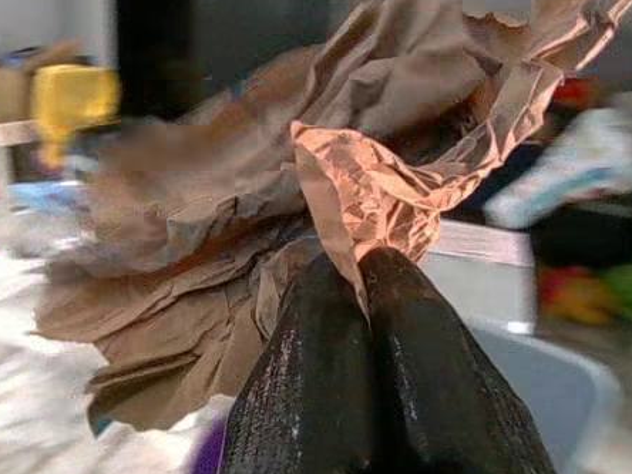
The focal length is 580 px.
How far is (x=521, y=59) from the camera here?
0.12 meters

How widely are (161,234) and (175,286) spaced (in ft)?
0.04

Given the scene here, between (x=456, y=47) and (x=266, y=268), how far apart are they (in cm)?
6.4

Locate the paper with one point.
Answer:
(316, 211)

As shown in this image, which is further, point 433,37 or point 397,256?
point 433,37

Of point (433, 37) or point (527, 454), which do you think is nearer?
point (527, 454)

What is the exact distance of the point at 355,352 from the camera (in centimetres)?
6.6

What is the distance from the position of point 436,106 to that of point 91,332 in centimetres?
9.5

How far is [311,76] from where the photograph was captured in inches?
5.60

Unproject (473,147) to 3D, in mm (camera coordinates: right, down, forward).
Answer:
(31, -18, 115)

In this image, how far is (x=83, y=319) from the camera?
137 mm

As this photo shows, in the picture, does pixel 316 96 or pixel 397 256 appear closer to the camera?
pixel 397 256

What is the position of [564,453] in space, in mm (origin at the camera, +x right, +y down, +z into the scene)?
(266, 232, 626)

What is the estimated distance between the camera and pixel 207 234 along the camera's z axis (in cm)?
13.2

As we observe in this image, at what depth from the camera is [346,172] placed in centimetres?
8.5

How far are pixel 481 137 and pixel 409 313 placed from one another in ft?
0.19

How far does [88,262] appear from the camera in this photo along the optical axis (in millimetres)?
135

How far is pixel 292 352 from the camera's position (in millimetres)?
65
